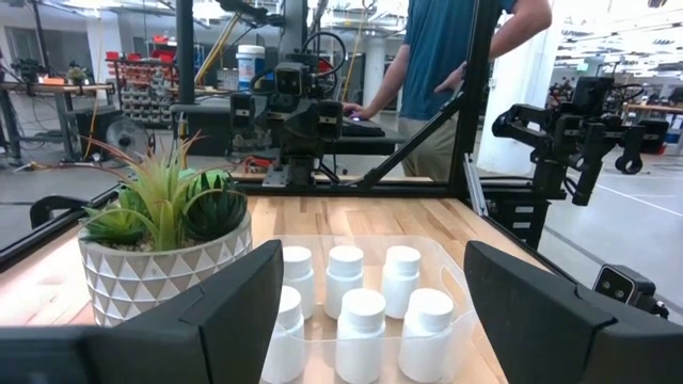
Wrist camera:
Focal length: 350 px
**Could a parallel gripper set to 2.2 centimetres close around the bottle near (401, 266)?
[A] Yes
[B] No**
[B] No

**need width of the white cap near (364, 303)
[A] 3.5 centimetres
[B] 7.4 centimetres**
[A] 3.5 centimetres

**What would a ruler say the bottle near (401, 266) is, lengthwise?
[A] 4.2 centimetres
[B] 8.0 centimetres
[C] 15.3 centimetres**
[B] 8.0 centimetres

